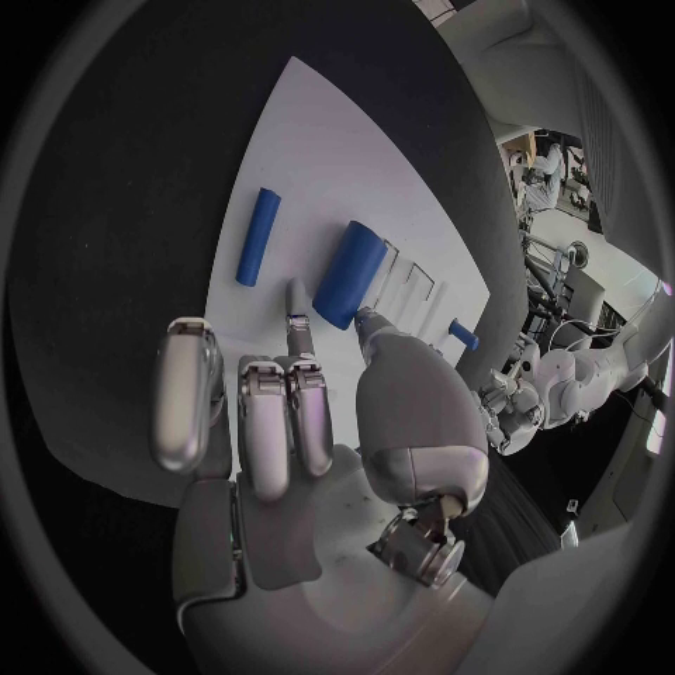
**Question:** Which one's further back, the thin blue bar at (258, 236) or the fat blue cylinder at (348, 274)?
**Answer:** the fat blue cylinder

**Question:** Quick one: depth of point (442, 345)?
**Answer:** 24.7 cm

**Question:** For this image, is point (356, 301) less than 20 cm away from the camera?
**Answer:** yep

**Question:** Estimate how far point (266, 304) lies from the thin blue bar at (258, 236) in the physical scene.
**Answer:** 4.5 cm

